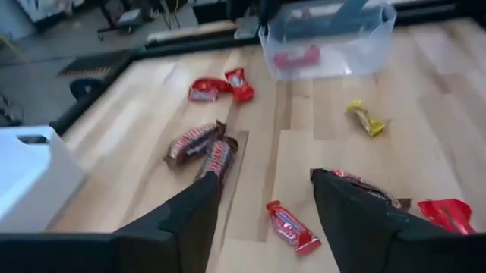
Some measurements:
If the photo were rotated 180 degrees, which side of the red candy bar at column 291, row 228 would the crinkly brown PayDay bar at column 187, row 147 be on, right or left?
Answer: Right.
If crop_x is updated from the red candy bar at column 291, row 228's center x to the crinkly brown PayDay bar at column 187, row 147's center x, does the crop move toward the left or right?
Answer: Left.
